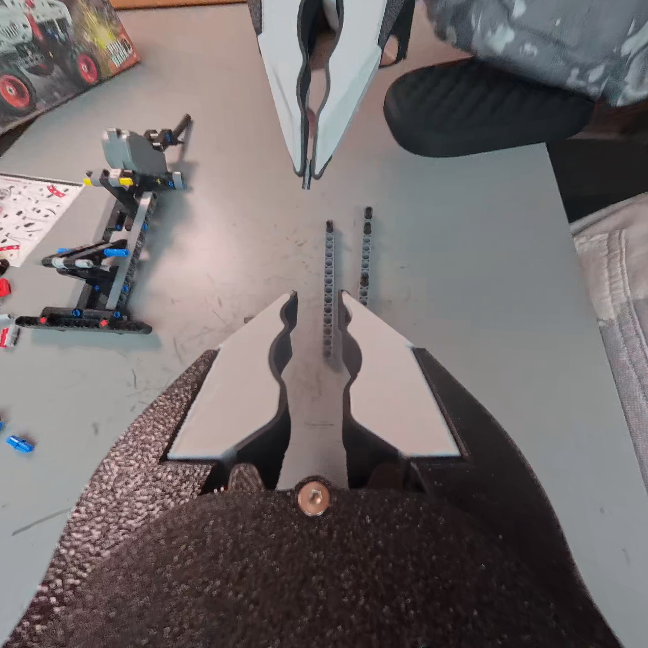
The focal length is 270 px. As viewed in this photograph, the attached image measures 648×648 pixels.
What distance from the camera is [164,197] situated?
263 millimetres

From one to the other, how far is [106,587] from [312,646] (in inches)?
1.25

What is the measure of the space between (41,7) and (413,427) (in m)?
0.551

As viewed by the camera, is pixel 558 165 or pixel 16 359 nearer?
pixel 16 359

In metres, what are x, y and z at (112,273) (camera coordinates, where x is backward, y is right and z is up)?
(-0.209, -0.163, 0.039)

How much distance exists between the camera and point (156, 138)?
0.256m

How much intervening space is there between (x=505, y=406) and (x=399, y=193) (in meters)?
0.187

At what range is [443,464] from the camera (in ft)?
0.203

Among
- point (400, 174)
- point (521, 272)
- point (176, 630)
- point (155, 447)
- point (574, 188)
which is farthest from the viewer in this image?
point (574, 188)

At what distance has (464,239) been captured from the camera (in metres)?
0.214

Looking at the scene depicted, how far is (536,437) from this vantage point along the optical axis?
0.501 ft

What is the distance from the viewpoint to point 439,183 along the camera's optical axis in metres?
0.242

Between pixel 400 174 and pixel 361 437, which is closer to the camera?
pixel 361 437

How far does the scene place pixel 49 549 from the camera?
149mm

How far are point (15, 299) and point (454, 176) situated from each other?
1.274 feet

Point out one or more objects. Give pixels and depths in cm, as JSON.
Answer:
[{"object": "grey table", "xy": [456, 315], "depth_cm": 18.8}, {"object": "long grey beam", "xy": [329, 266], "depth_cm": 20.6}]

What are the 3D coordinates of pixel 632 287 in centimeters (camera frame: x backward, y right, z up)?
(-17.0, 19.3, 2.3)

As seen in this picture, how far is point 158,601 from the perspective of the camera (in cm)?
4.0
